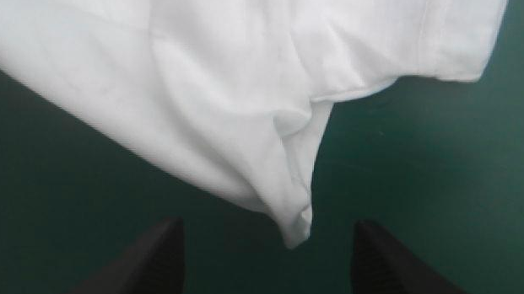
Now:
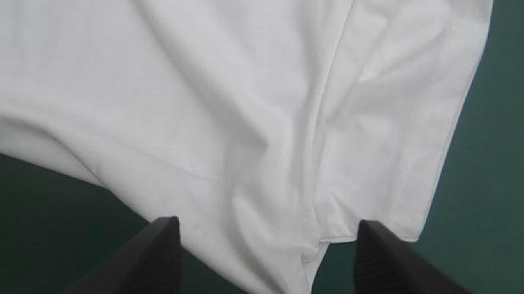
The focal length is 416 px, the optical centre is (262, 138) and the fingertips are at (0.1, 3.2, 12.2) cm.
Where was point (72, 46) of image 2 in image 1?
out of view
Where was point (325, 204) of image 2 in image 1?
[315, 36]
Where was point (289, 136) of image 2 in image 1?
out of view
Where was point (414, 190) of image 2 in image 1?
out of view
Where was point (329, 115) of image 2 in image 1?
out of view
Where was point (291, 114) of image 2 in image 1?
out of view
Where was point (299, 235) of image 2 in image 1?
[273, 93]
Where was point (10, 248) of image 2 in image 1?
out of view
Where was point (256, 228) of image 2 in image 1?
[200, 89]
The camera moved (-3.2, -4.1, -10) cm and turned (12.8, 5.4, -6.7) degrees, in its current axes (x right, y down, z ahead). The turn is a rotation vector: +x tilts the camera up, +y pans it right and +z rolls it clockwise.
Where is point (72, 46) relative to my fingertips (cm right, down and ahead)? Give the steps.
In image 1: out of view, so can't triangulate
Depth ≈ 28.3 cm
Right of the camera = (x - centre x) * depth / focal length = (72 - 262) * 28.3 / 416 = -12.9 cm
Down from the camera = (y - centre y) * depth / focal length = (46 - 138) * 28.3 / 416 = -6.3 cm
From the fingertips = (right, down, depth) - fingertips = (-12.9, -6.3, 28.3) - (0.1, 3.2, 12.2) = (-13.0, -9.5, 16.1) cm
Between the fingers? no
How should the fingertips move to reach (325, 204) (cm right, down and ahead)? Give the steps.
In image 1: (315, 36)
Lens distortion: small
With the camera's turn undone = (315, 36) rotated by (-12.8, -5.4, 6.7) degrees = (280, 136)
Shift in y = 136 - 204 = -68 px
Pixels from centre = 136 - 138 = -2 px
Depth = (focal length * move down - pixels from centre * move ahead) / shift = (416 * (-4.1) - (-2) * (-10)) / (-68) = (-1705.6 - 20) / (-68) = -1725.6 / (-68) = 25.4 cm
Right of the camera = (x - centre x) * depth / focal length = (325 - 262) * 25.4 / 416 = 3.8 cm
Down from the camera = (y - centre y) * depth / focal length = (204 - 138) * 25.4 / 416 = 4.0 cm
From the fingertips = (right, down, depth) - fingertips = (3.8, 4.0, 25.4) - (0.1, 3.2, 12.2) = (3.7, 0.8, 13.2) cm
Between the fingers? no
